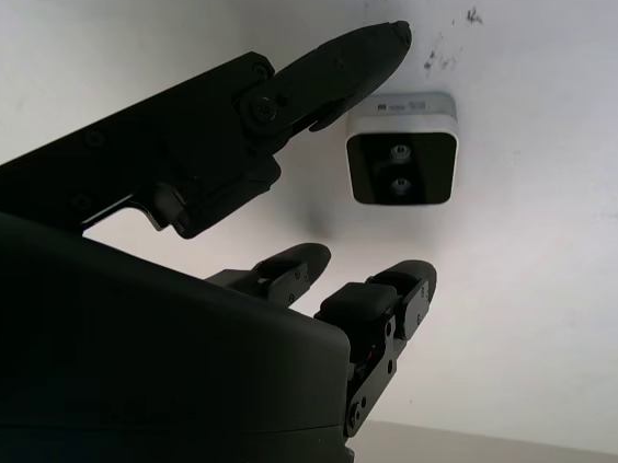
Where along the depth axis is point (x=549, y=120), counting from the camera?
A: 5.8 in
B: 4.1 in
A
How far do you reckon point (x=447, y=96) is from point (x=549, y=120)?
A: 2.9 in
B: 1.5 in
B
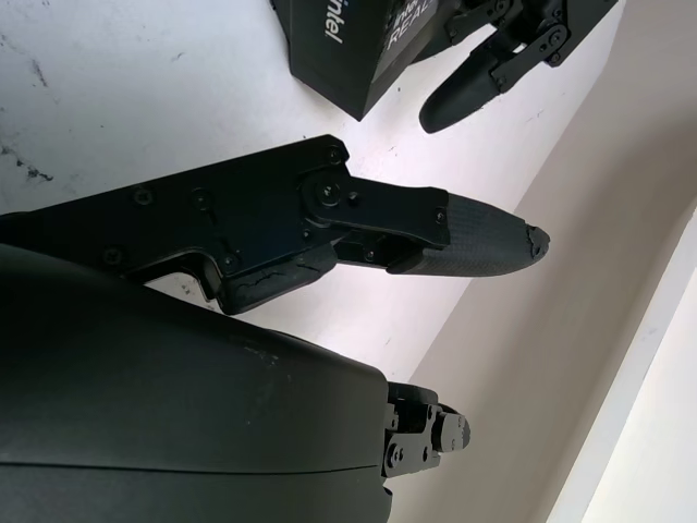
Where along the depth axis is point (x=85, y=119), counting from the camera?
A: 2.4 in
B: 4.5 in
B
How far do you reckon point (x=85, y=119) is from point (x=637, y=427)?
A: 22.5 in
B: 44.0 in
A
